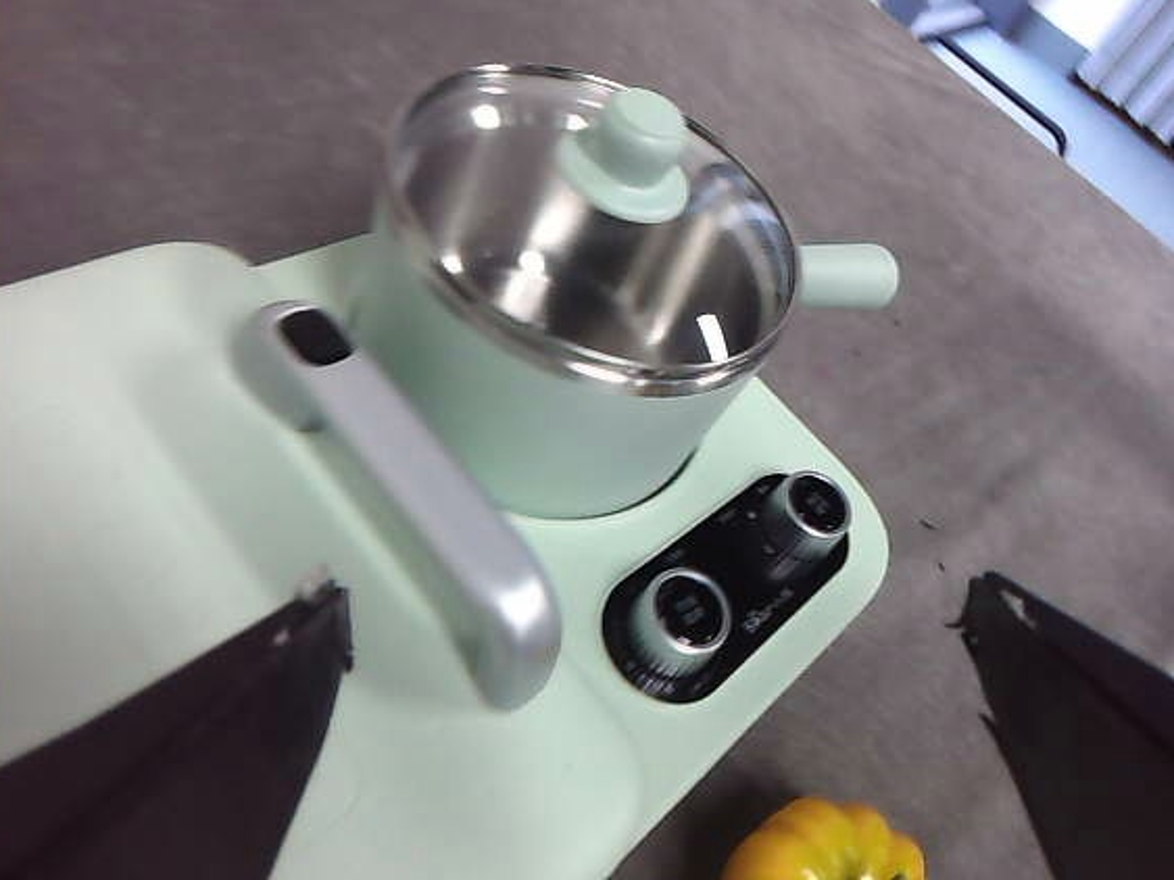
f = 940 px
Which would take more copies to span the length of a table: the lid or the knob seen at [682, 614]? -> the knob
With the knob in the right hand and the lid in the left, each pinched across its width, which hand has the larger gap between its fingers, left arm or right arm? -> left arm
